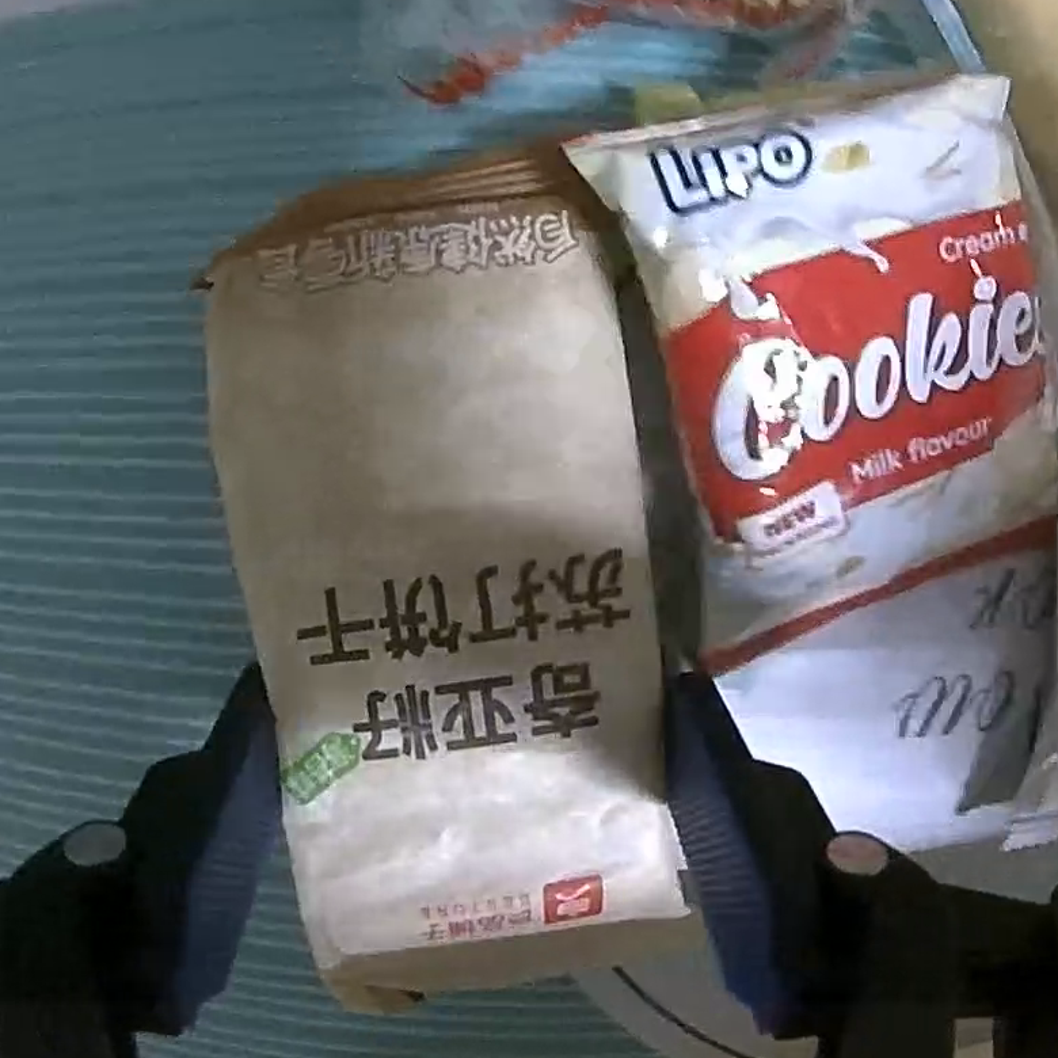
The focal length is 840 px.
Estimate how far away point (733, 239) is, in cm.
9.2
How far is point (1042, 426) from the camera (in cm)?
10.1
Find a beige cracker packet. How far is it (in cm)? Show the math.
Pixel: (459, 564)
Edge pixels: (250, 620), (648, 544)
Span in pixels = √((648 - 250)² + (620 - 544)²) = 405 px
Physical span ≈ 4.8 cm
Distance from the camera = focal length × physical span / span in pixels = 840 × 4.8 / 405 = 10.0 cm
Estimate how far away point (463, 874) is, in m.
0.10
